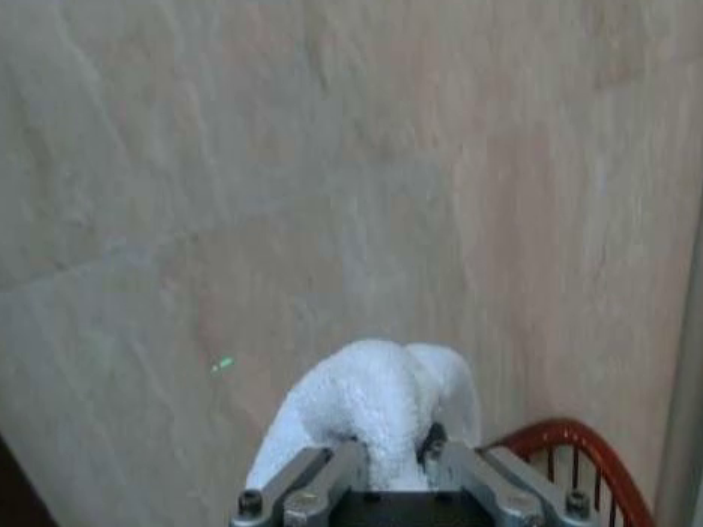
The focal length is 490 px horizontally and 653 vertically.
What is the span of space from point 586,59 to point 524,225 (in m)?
0.09

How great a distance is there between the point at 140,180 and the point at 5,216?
8.2 cm

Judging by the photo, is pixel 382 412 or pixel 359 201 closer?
pixel 382 412

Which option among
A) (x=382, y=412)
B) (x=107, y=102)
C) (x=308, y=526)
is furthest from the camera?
(x=107, y=102)

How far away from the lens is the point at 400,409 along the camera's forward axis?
0.17 meters

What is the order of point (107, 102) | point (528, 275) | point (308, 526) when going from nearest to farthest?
point (308, 526) < point (107, 102) < point (528, 275)

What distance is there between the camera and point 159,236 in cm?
32.4

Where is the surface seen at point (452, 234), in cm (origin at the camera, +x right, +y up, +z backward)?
(7.5, 1.6, -35.4)

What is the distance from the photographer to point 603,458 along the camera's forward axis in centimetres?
36.8

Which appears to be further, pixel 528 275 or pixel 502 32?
pixel 528 275

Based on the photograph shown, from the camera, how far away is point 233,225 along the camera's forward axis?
12.94 inches

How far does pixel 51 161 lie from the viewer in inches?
11.70

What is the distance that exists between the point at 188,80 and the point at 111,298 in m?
0.13

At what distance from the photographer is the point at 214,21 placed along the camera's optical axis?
28.2 cm

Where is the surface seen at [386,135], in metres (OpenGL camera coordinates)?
(0.024, 0.063, -0.321)

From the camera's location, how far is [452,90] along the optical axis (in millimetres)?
316

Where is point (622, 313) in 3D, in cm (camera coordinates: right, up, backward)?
(22.9, -3.1, -40.0)

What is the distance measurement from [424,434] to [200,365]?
0.781ft

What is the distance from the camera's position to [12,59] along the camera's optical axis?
0.900 ft

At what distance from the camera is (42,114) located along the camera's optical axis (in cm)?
28.7

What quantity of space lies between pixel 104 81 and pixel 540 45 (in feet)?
0.87

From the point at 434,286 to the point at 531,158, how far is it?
0.318 ft
